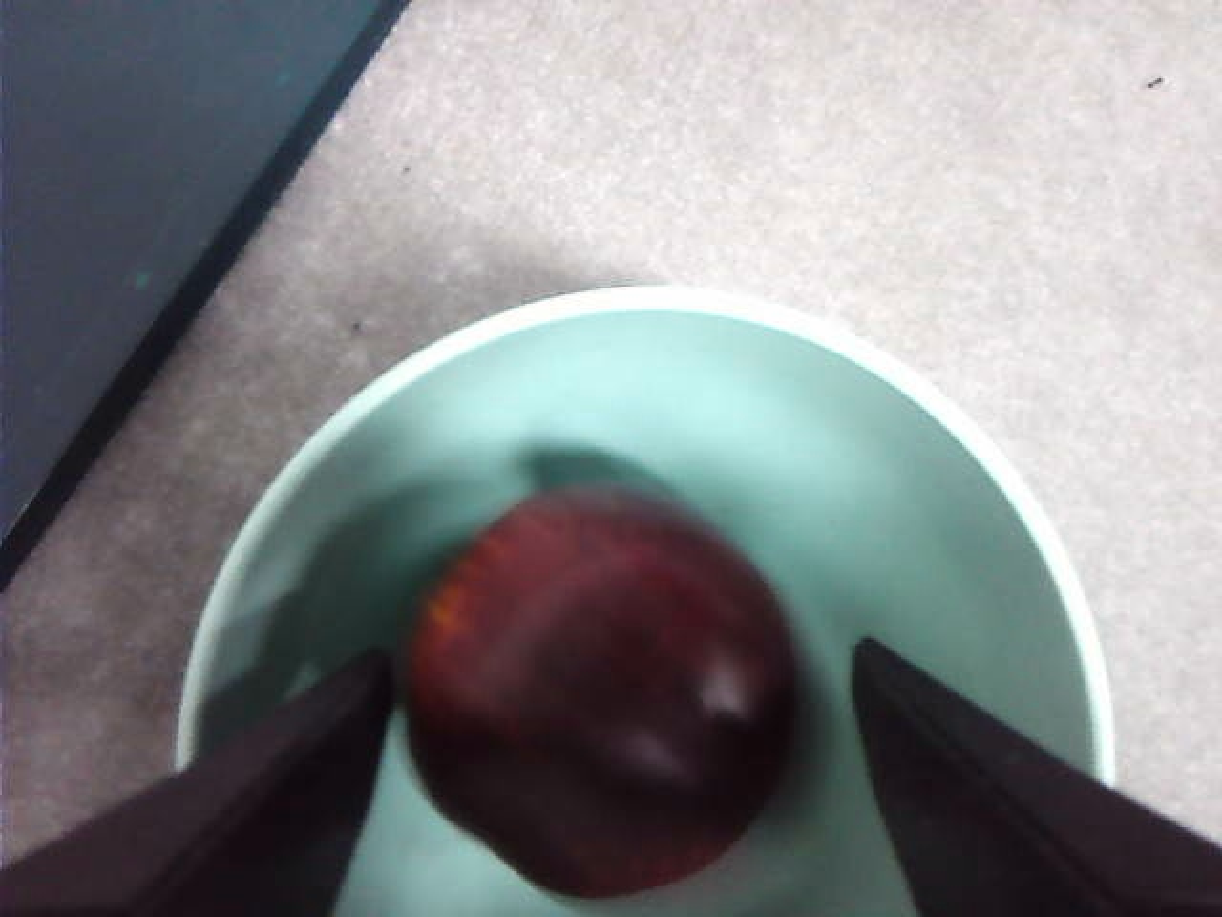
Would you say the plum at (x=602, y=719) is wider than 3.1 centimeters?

Yes

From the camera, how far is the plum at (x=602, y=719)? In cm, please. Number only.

10.7

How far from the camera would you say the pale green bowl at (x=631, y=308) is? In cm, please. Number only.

12.2

